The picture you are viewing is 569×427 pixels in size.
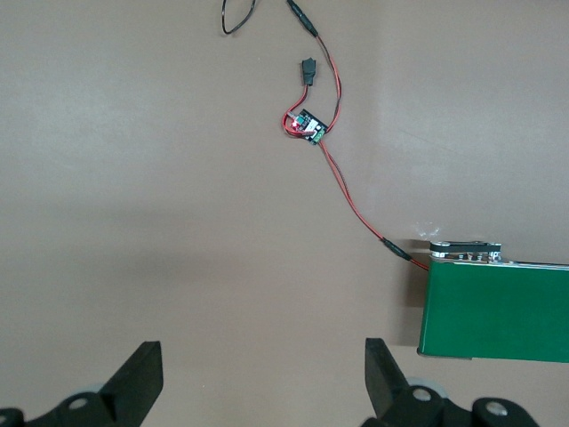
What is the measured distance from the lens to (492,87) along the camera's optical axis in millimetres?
542

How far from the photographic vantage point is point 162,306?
23.06 inches

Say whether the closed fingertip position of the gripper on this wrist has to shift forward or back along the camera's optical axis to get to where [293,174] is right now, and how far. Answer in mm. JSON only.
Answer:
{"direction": "forward", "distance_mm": 393}

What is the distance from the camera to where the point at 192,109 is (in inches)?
21.30

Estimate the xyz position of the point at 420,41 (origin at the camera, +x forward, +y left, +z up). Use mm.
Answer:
(531, -206, 273)

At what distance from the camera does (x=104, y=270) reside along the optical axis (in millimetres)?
576

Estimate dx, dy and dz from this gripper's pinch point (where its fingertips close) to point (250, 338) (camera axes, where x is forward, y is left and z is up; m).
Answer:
(0.432, 0.054, -0.148)

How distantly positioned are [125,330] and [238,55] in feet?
1.620

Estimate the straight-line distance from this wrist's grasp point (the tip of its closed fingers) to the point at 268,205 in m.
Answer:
0.409

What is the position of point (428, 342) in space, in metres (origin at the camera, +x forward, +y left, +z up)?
(0.529, -0.218, -0.194)

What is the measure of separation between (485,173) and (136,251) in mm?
591

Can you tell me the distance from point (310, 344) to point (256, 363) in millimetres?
101

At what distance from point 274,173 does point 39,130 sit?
37.9 centimetres

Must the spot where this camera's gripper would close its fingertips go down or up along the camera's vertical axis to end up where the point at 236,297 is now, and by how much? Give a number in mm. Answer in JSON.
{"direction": "down", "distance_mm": 74}

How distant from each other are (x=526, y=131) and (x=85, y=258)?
75.4 cm

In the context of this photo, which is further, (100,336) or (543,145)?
(100,336)

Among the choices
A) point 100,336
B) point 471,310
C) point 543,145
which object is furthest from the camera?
point 100,336

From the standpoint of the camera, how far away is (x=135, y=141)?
547mm

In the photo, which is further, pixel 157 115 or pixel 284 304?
pixel 284 304

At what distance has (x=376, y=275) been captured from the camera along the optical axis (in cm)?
58.3

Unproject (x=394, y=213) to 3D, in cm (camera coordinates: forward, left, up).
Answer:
(56.9, -17.7, 0.6)

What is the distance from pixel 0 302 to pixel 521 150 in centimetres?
90.5

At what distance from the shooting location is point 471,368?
1.998ft

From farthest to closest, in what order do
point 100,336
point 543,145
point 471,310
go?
point 100,336
point 543,145
point 471,310

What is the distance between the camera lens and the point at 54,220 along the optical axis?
0.562 metres

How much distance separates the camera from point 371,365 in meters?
0.139

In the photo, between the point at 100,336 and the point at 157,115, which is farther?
the point at 100,336
